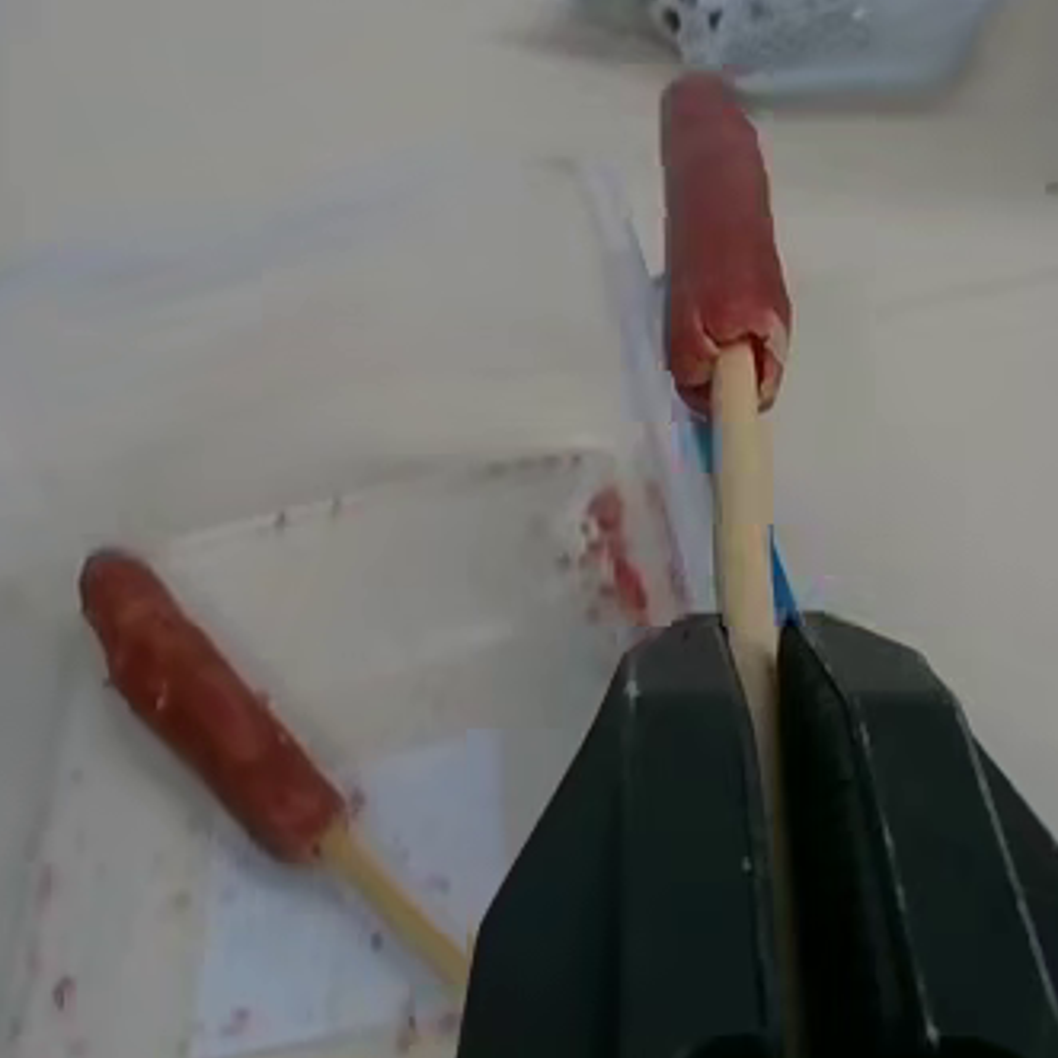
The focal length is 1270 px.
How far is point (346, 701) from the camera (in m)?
0.224
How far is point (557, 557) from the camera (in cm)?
23.7
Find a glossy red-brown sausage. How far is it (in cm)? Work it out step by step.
Location: (171, 672)
Edges: (164, 742), (239, 677)
Size in pixels = sqrt((239 - 164)^2 + (742 - 677)^2) = 99 px
Real size ≈ 1.6 cm
Distance from the camera = focal length * real size / size in pixels = 1270 * 1.6 / 99 = 20.5 cm
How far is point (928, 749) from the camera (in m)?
0.074
